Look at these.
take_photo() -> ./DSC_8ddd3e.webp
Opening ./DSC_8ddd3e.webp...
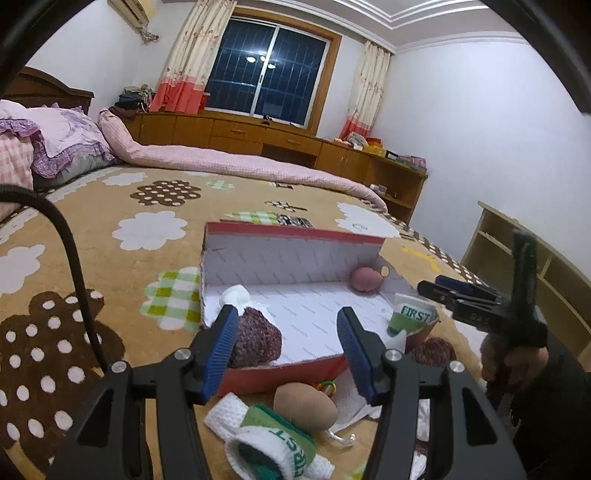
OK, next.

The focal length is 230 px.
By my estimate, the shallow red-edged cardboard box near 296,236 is 29.5 centimeters from the camera.
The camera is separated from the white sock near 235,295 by 22.9 centimeters.
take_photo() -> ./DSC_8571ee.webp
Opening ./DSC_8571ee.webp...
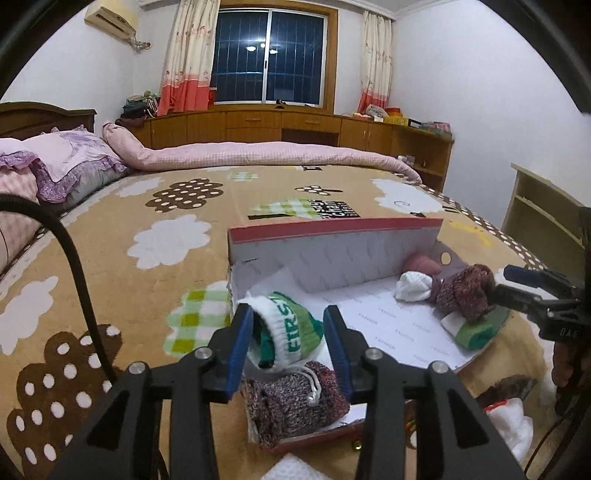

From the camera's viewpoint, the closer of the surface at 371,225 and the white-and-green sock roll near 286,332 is the white-and-green sock roll near 286,332.
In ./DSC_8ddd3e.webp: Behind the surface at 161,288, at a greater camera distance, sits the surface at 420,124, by 146.0 centimeters.
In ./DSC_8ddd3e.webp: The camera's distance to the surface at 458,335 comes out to 28.4 centimeters.
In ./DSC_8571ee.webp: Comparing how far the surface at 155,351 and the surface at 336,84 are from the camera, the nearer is the surface at 155,351.
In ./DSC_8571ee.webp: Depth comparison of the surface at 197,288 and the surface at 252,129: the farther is the surface at 252,129.
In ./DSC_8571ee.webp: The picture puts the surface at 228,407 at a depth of 14.0 centimeters.
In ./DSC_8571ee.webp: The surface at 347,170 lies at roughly 87.4 centimeters from the camera.
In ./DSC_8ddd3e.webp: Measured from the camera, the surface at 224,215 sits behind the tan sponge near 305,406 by 38.9 centimeters.
